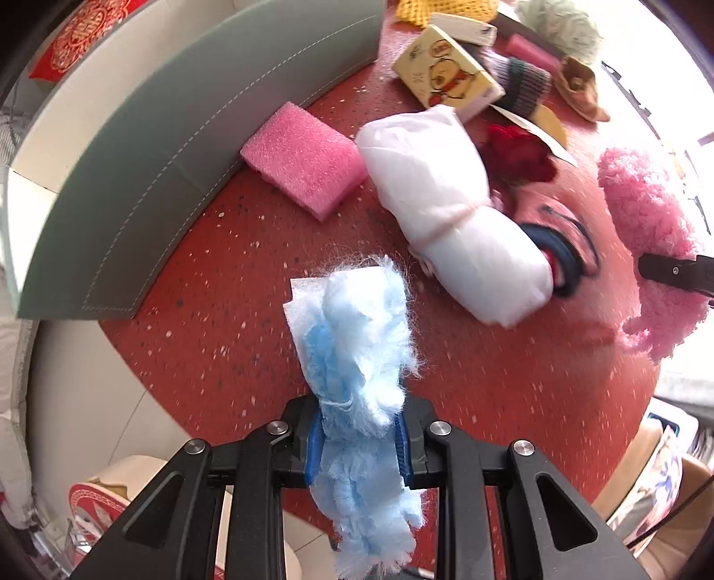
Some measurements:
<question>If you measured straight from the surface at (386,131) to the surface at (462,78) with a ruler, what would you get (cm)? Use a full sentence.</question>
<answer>The estimated distance from the surface at (462,78) to the surface at (386,131) is 9.2 cm.</answer>
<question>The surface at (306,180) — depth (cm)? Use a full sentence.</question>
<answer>The depth of the surface at (306,180) is 14.0 cm.</answer>
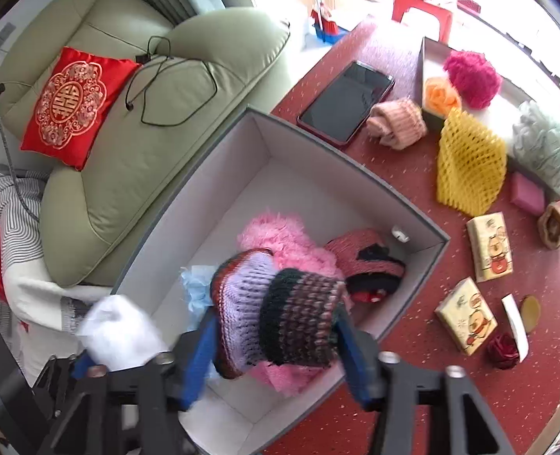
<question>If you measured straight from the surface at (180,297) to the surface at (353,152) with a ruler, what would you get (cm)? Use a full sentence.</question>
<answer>The estimated distance from the surface at (353,152) to the surface at (180,297) is 27.9 cm.</answer>
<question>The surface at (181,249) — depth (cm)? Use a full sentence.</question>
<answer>The depth of the surface at (181,249) is 25.3 cm.</answer>
